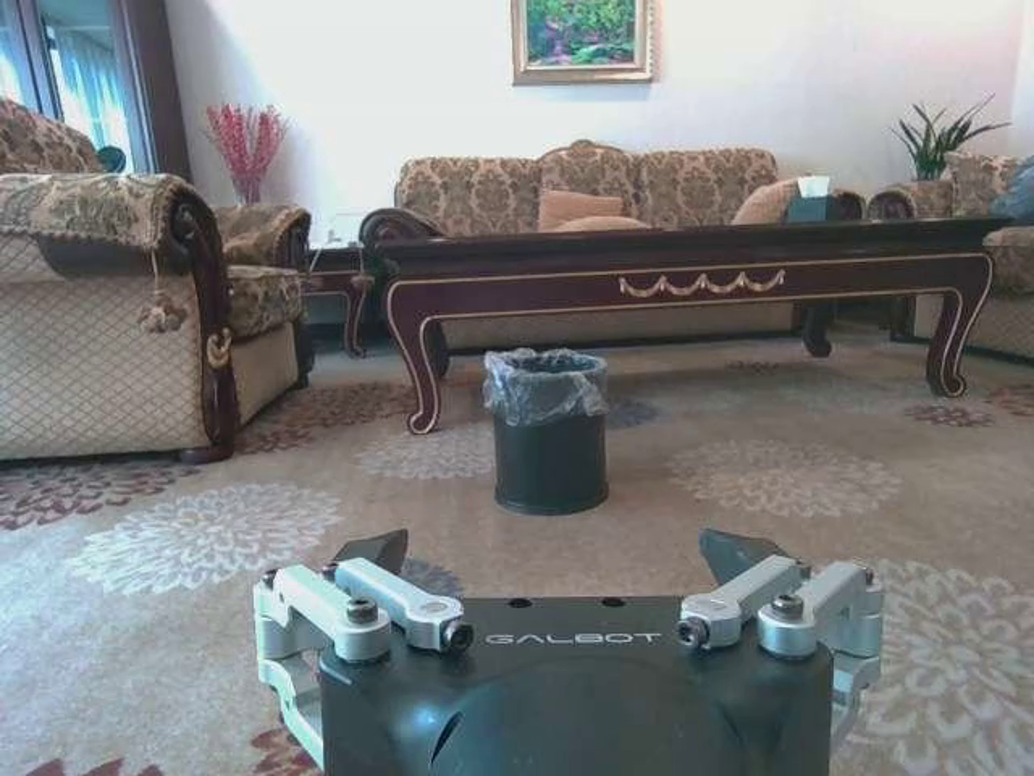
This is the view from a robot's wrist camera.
| breadth of the trash bin | 0.2 m |
| est. length of the trash bin | 0.3 m |
| deeper of the curved table leg near (813, 338) and the trash bin | the curved table leg |
